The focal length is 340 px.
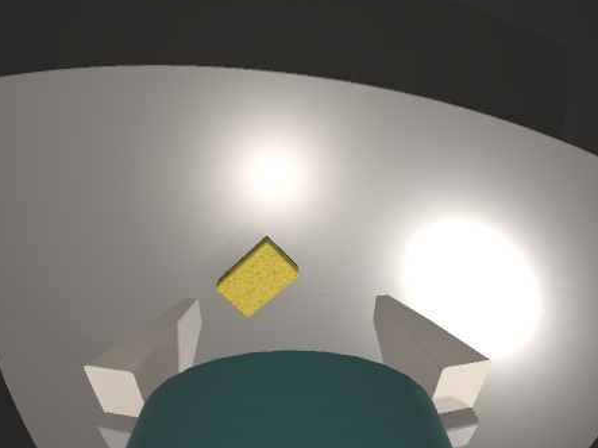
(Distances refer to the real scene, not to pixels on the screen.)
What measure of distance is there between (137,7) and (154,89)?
1107 millimetres

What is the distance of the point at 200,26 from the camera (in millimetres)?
1102

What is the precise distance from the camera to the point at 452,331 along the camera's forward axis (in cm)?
46.7

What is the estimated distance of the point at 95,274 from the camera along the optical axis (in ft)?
1.353

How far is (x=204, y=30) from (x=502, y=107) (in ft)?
4.191

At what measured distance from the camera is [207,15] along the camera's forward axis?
1091mm

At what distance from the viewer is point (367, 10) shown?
111.6 centimetres

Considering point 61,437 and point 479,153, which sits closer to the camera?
point 479,153

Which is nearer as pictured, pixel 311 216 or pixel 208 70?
pixel 208 70

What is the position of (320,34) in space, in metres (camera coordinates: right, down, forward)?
(0.091, -0.714, 1.139)

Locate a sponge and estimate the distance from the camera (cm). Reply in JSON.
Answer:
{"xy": [257, 277], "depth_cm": 39.5}

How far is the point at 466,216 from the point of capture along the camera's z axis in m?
0.415

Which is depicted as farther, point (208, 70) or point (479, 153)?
point (479, 153)

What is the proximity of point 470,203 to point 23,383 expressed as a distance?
869 mm

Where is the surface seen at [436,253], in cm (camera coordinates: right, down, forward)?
(18.5, 3.8, 42.7)

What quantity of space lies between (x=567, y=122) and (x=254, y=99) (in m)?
1.704

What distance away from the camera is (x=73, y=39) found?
1061 millimetres

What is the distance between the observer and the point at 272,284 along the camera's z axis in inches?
15.68
